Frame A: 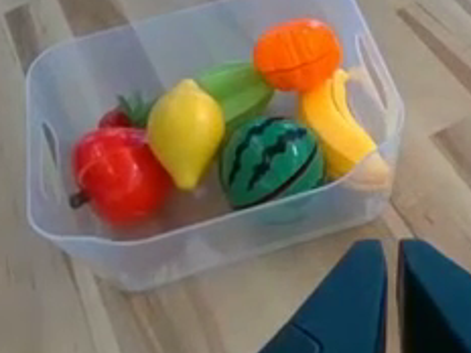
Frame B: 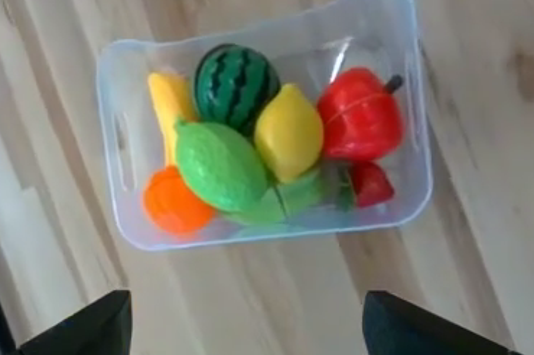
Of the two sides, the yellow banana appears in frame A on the right.
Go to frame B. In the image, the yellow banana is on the left.
